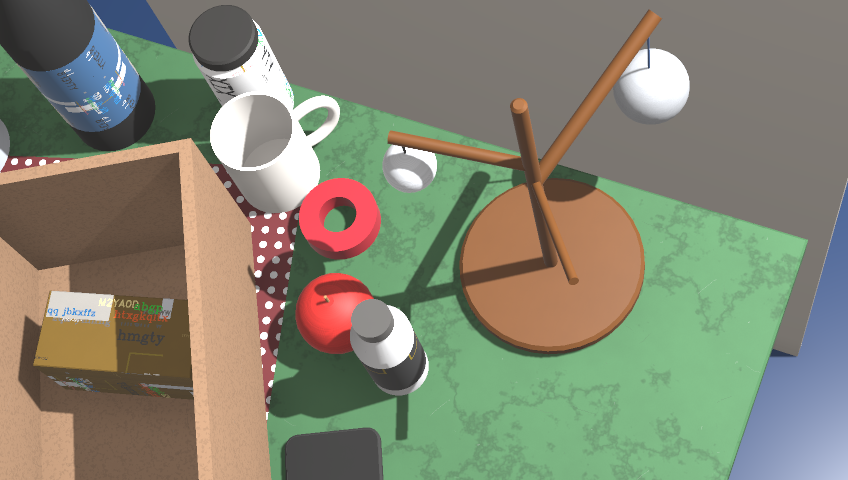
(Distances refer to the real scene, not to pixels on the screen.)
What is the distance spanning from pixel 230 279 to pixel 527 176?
268mm

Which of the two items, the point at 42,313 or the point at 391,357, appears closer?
the point at 391,357

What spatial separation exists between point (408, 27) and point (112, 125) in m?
0.35

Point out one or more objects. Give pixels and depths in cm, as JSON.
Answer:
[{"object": "bottle", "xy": [388, 347], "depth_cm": 107.4}]

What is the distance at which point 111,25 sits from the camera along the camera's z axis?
2.29m

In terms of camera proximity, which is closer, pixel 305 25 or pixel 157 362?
pixel 157 362

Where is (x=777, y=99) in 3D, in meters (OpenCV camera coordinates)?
(0.318, -0.126, 1.300)

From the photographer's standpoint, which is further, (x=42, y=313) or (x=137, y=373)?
(x=42, y=313)

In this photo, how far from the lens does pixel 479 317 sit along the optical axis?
3.824 feet

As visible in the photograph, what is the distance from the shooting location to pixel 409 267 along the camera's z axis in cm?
120.4

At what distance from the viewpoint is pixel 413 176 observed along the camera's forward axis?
103.4 cm

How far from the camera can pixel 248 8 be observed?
157.5cm

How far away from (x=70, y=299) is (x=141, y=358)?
0.08 meters

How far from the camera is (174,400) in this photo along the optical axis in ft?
3.90

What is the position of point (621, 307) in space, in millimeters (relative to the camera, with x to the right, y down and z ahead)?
(157, 54, 1148)

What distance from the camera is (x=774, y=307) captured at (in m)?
1.14

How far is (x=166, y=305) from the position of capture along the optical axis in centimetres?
114.5

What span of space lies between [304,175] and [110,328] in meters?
0.20
